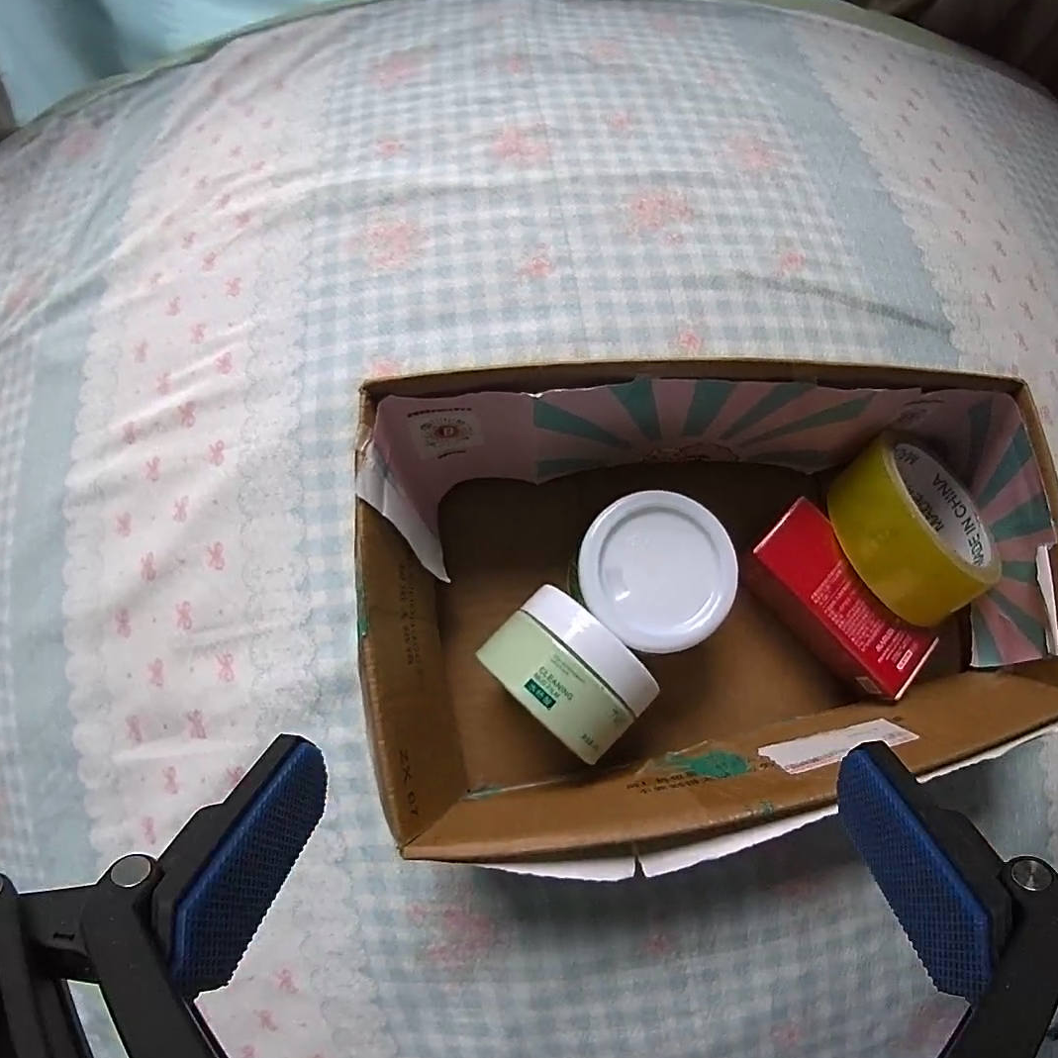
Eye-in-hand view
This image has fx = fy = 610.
Q: quick one: does the red box at [842, 599] move right or left to get to the cardboard box at [427, 757]?
A: left
Q: Is the 30 mm finger gap wide enough to fit the white-lidded jar at [659, 569]?
A: no
Q: quick one: does the green cream jar at [560, 683] move right or left to get to the yellow tape roll at [912, 534]?
A: right
Q: Across the image, toward the white-lidded jar at [659, 569], which way does the cardboard box at [427, 757] need to go? Left or right?
A: right
